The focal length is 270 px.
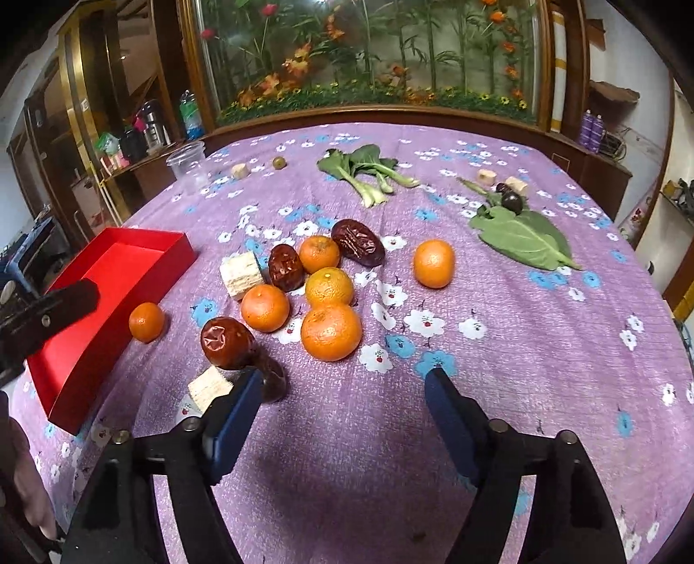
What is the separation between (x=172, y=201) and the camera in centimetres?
40.2

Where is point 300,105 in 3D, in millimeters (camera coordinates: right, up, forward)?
(-212, 974, 1069)

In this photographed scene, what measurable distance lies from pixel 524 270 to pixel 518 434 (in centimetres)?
19.0

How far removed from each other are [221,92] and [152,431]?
1641 mm

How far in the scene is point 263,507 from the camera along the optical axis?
103mm

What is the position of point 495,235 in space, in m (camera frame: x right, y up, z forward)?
(0.151, 0.063, 0.228)

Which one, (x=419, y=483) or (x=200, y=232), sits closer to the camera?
(x=419, y=483)

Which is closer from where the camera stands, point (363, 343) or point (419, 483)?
point (419, 483)

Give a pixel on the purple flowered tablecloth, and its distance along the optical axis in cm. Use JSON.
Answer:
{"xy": [520, 346], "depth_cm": 15.3}

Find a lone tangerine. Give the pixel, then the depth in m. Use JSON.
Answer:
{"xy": [147, 320], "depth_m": 0.173}

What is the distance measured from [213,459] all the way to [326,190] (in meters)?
0.323

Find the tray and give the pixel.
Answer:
(109, 277)

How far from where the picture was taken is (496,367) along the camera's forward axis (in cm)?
14.6

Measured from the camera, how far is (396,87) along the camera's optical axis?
3.147 feet

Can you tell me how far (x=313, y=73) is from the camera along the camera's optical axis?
0.947m

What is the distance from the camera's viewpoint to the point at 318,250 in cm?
20.2

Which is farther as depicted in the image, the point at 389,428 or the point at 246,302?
the point at 246,302

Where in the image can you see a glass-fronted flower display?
(369, 57)

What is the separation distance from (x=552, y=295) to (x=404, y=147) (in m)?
0.395

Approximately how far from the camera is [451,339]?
0.540ft

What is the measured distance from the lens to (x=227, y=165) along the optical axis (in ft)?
1.549
